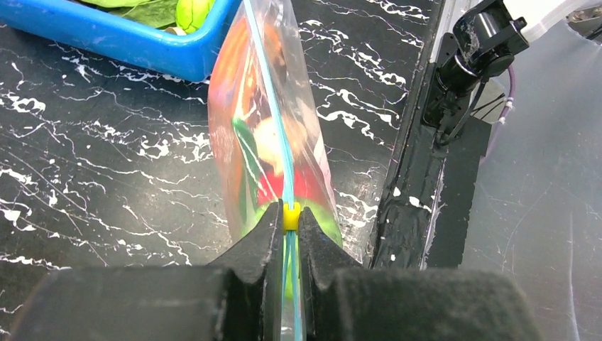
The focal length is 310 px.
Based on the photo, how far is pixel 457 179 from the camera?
0.465 metres

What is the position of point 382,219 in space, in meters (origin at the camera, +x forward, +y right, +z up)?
(0.436, 0.124, -0.066)

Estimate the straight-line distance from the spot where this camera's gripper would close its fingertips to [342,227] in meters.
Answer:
0.289

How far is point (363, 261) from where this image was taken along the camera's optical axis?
1.357 ft

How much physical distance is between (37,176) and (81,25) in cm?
20.5

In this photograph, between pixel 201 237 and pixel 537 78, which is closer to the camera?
pixel 201 237

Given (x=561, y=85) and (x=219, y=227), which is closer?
(x=219, y=227)

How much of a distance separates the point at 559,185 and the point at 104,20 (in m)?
0.681

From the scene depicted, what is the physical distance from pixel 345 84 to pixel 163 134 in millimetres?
292

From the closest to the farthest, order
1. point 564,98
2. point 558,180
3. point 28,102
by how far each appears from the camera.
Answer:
point 28,102 < point 558,180 < point 564,98

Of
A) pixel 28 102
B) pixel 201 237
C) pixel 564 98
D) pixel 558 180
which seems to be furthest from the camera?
pixel 564 98

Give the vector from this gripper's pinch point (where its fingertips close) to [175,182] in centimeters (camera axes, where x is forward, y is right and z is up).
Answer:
(27.2, -16.3, 0.7)

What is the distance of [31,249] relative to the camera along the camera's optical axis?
1.232ft

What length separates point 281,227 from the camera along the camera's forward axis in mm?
119

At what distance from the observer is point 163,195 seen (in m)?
0.413

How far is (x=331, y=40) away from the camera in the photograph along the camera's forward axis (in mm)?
526

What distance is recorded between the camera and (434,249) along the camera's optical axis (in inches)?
16.79

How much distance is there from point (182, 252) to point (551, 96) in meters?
0.660

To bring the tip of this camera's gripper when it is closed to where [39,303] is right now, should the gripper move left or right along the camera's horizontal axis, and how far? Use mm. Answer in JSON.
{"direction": "left", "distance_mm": 25}

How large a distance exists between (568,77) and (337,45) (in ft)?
1.415

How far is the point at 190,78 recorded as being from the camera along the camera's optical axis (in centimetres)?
45.5

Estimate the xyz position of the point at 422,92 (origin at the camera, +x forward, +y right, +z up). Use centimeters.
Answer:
(51.0, 21.2, 13.5)

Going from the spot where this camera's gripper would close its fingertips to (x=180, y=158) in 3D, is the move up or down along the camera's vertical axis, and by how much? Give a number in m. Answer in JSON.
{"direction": "up", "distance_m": 0.040}

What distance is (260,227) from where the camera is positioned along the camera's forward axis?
4.34 inches

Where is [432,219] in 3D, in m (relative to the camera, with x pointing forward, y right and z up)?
(0.439, 0.197, -0.067)

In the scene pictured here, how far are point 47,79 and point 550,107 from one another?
32.22 inches
